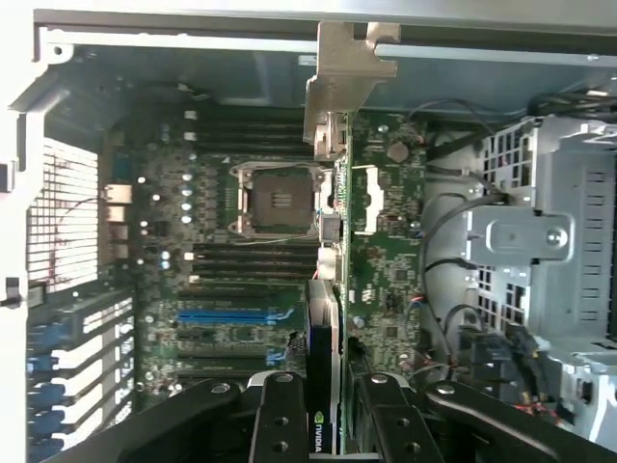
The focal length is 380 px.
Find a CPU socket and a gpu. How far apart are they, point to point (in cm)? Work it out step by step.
CPU socket: at (274, 197), depth: about 37.5 cm
Gpu: at (324, 376), depth: about 13.1 cm
Difference in the image plane: about 9.5 cm
Depth difference = 37.5 - 13.1 = 24.4 cm
Distance = sqrt(difference in the image plane^2 + depth difference^2) = sqrt(9.5^2 + 24.4^2) = 26.2 cm
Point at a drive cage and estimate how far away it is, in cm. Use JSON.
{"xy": [541, 251], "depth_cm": 30.5}
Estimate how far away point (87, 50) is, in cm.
23.7
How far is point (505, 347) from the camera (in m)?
0.297
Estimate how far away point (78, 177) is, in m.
0.305
